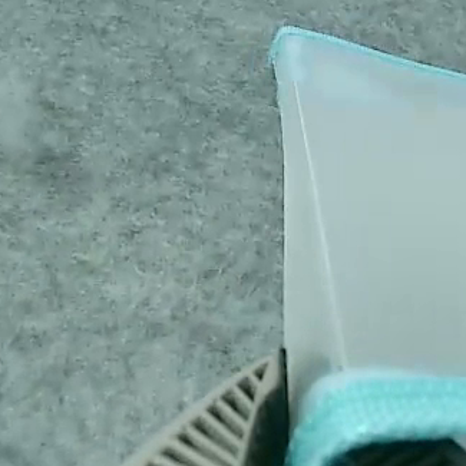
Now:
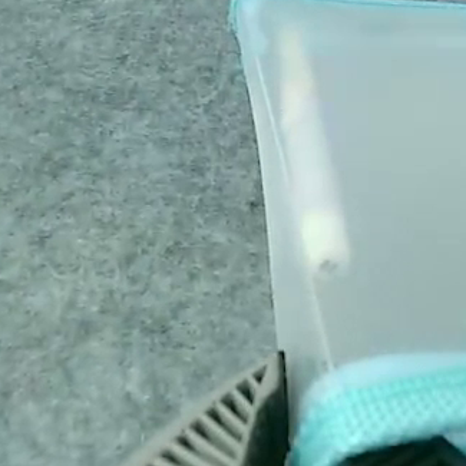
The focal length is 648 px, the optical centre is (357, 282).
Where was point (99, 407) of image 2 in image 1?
[150, 409]
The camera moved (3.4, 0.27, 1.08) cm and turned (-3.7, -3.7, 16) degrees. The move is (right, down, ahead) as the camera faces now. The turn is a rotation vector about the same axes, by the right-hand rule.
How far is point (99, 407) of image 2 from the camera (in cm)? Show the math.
Same point in image 1: (150, 409)
Lens distortion: small
Without the rotation = (150, 409) rotated by (3.7, 3.7, -16) degrees = (233, 410)
Shift in x = 233 − 99 = 134 px
Pixels from centre = 233 − 357 = -124 px
Depth = (focal length × move right − pixels from centre × move ahead) / shift = (648 × 3.4 − (-124) × 1.08) / 134 = (2203.2 − (-133.92)) / 134 = 2337.12 / 134 = 17.4 cm
